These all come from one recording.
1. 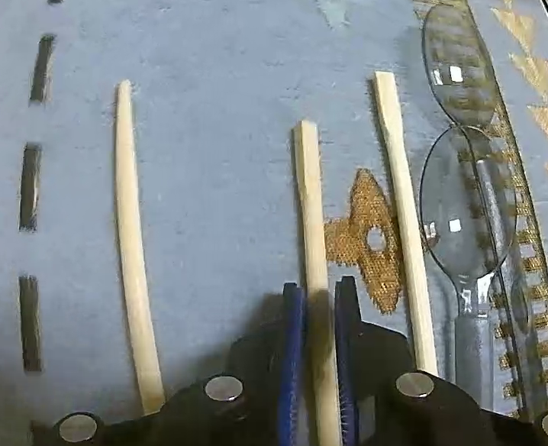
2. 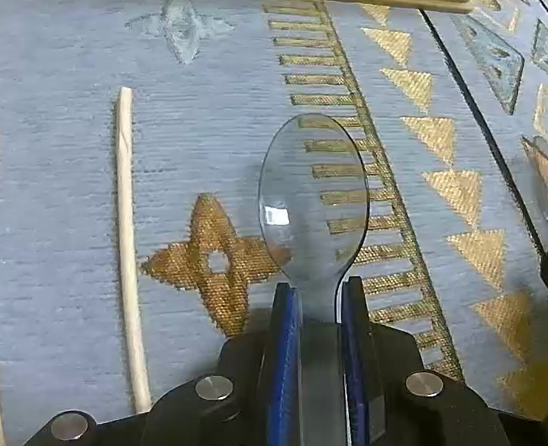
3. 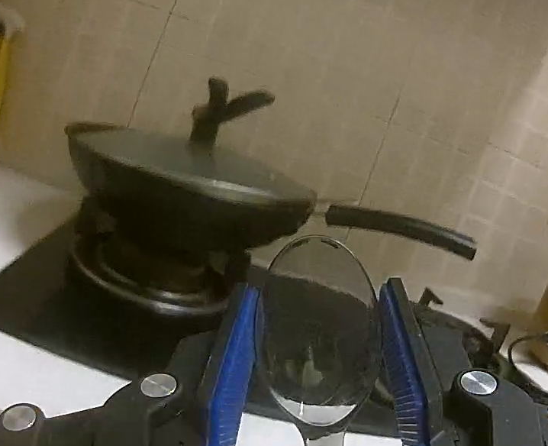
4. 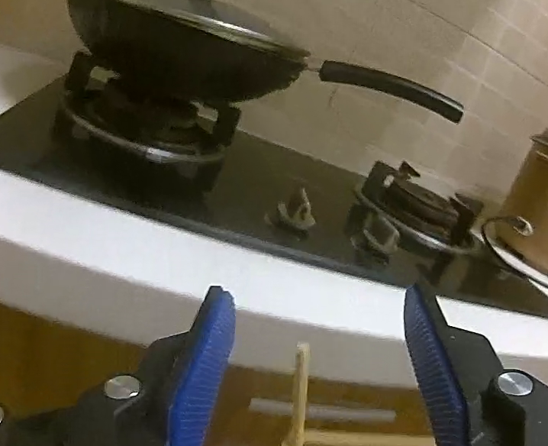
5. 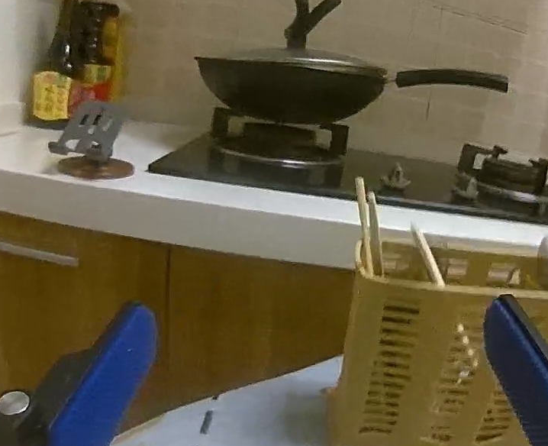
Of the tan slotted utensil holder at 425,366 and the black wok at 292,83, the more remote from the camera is the black wok.
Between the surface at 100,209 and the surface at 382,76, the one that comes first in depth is the surface at 100,209.
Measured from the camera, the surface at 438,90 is 98.0 cm away.
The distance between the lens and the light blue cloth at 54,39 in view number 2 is 16.1 cm.
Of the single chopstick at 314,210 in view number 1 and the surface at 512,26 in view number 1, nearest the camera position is the single chopstick at 314,210 in view number 1.
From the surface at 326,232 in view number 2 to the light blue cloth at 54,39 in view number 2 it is 12.8 cm.
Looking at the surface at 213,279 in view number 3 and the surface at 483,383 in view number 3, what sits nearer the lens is the surface at 483,383 in view number 3.
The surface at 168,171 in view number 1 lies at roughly 13.6 cm from the camera.
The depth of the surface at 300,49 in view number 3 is 79.4 cm.
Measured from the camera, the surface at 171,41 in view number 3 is 76.7 cm away.
